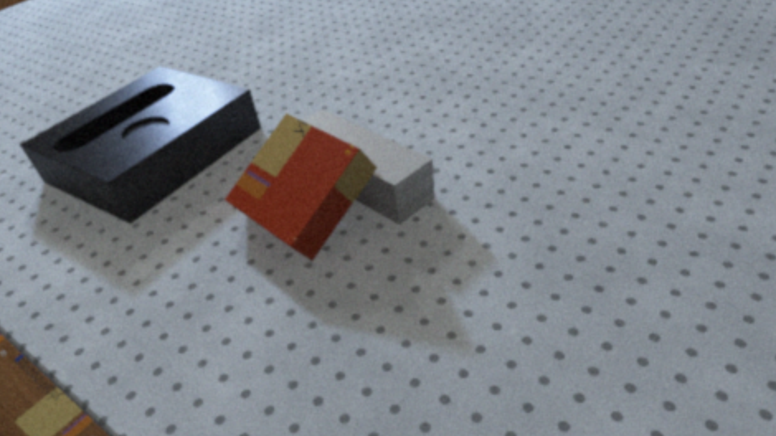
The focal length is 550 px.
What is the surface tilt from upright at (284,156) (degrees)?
61°
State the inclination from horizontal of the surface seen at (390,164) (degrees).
0°
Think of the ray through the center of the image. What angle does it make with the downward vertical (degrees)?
50°
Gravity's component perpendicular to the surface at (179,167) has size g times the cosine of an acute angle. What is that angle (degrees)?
90°
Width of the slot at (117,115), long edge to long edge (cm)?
3.4cm
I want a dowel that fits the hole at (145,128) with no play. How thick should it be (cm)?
4.1cm
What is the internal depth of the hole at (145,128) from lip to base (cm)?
0.4cm
